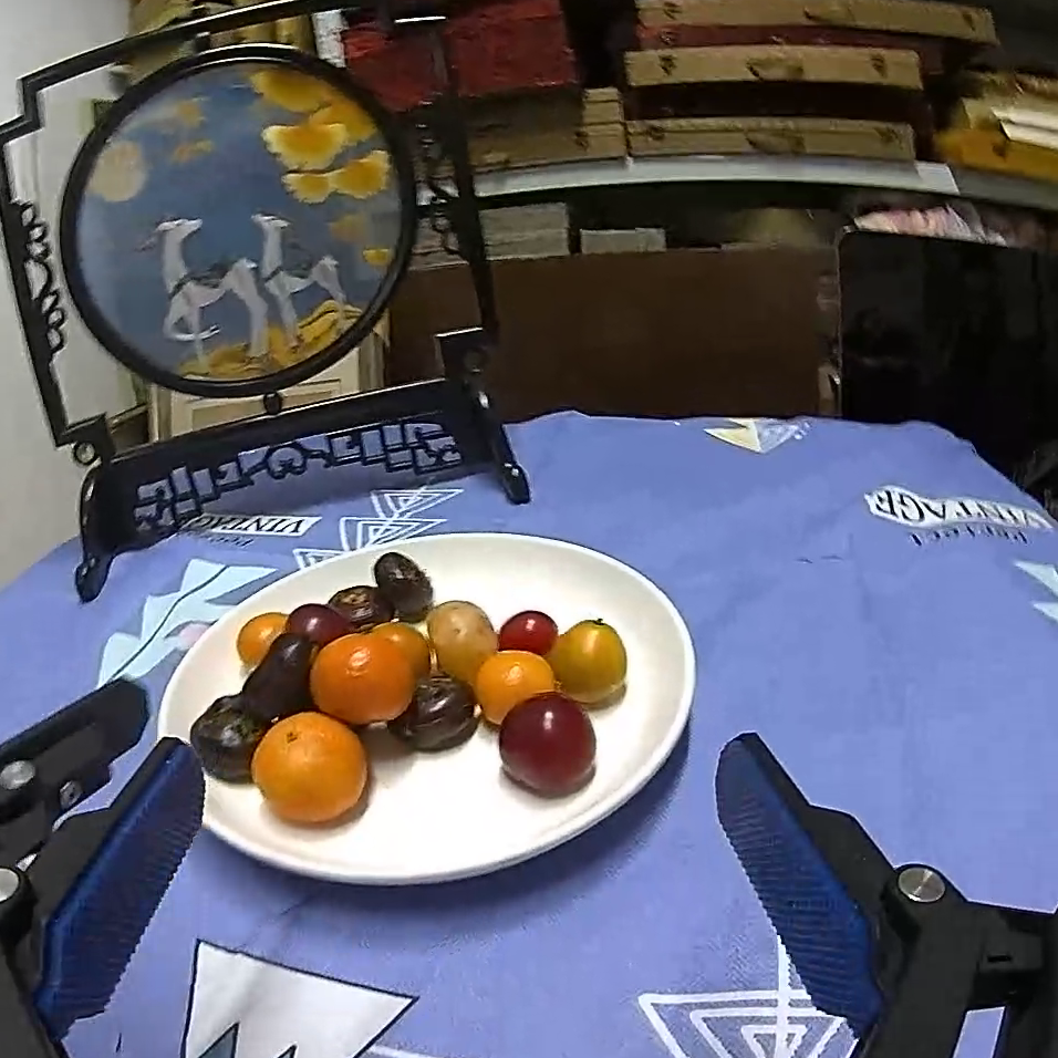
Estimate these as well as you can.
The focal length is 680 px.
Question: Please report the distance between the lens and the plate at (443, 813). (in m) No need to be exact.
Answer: 0.27 m.

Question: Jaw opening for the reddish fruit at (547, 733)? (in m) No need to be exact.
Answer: 0.04 m.

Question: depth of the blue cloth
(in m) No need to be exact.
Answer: 0.17 m.

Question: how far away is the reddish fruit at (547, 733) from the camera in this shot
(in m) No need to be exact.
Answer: 0.25 m.

